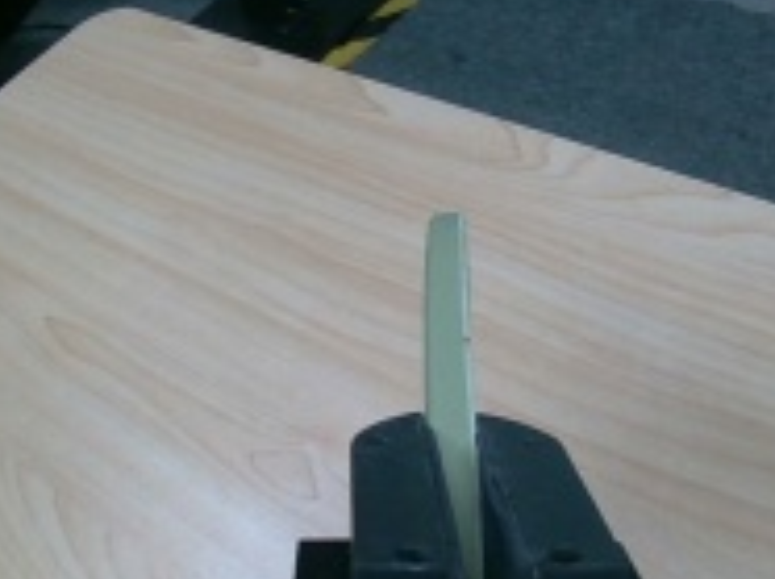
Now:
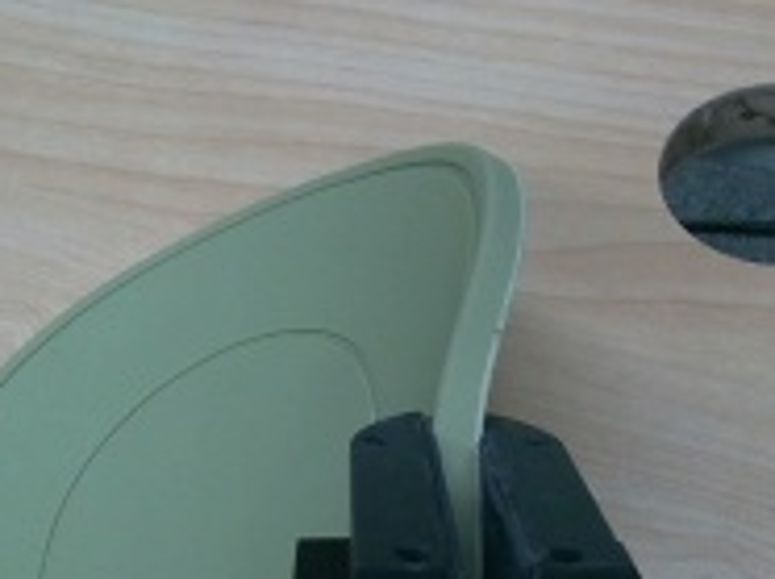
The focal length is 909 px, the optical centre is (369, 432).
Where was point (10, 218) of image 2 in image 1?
hidden
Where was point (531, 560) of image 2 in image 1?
on the gripper
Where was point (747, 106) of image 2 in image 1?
out of view
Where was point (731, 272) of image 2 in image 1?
out of view
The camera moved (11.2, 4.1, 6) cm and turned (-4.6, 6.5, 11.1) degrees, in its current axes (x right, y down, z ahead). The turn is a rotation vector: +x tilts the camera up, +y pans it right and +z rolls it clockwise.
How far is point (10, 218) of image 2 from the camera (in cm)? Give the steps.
In image 1: hidden, so can't triangulate
Estimated depth ≈ 23.5 cm
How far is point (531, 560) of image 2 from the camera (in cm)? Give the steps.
In image 1: it moves with the camera, so can't triangulate
Estimated depth ≈ 7.6 cm
